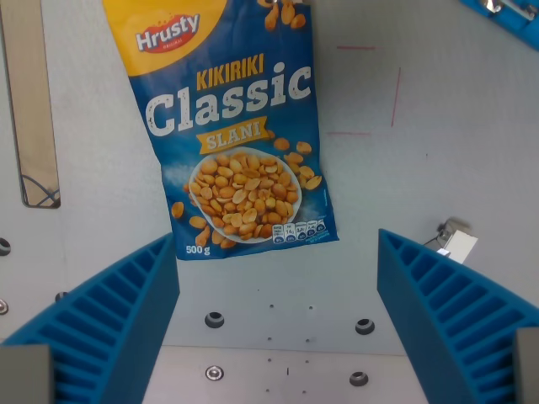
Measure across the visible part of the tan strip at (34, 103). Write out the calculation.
Actual size ≈ 3.1 cm
Opposite edges: (11, 106), (50, 102)
Apparent size = sqrt((50 - 11)^2 + (106 - 102)^2) = 39 px
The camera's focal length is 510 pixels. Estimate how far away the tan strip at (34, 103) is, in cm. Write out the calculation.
Distance = focal length * actual size / apparent size = 510 * 3.1 / 39 = 40.5 cm
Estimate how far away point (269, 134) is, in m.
0.38
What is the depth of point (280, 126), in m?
0.38
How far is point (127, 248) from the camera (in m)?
0.46
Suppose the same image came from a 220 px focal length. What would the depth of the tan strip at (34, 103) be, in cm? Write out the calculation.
Distance = focal length * actual size / apparent size = 220 * 3.1 / 39 = 17.5 cm
